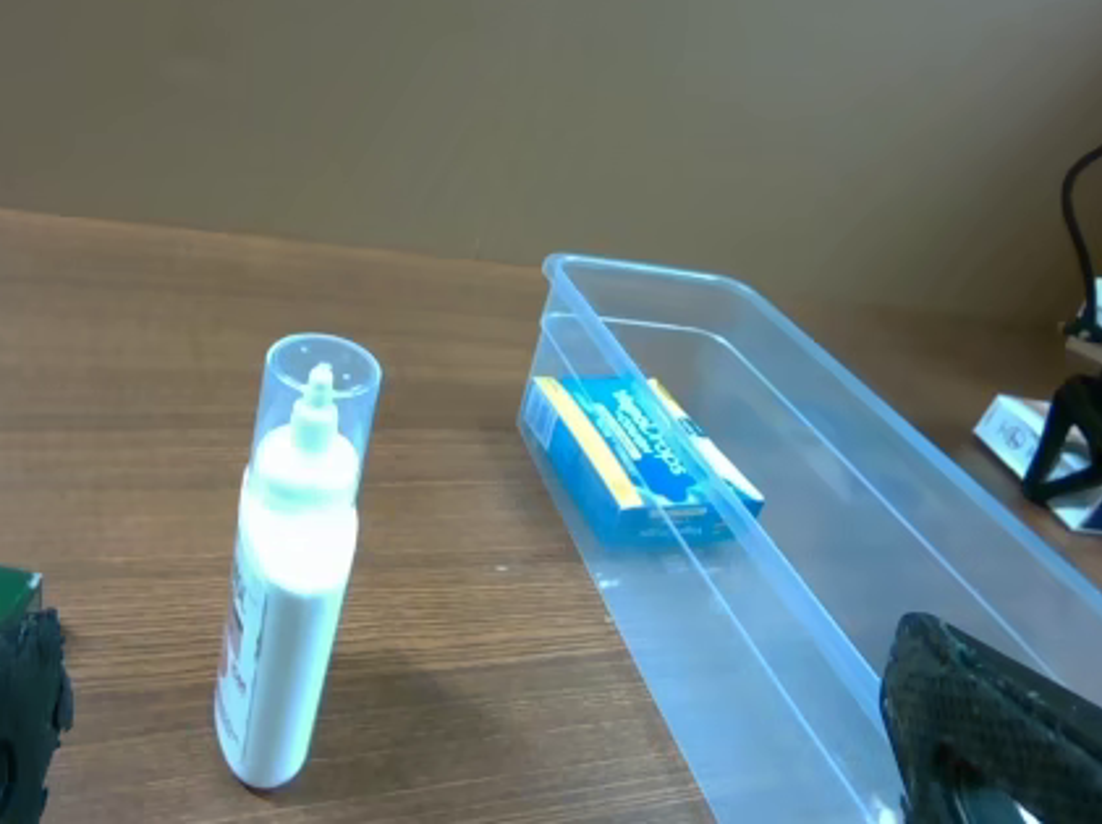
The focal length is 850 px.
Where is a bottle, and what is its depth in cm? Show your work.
Position in the image: (297, 527)
Opposite edges: (237, 553), (348, 570)
Size in the image = sqrt((348 - 237)^2 + (570 - 553)^2) = 112 px
Actual size ≈ 2.9 cm
Depth = focal length * actual size / size in the image = 850 * 2.9 / 112 = 22.0 cm
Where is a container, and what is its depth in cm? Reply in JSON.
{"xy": [755, 616], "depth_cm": 27.2}
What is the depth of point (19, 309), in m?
0.452
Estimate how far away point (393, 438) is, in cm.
43.8
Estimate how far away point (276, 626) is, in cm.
22.0
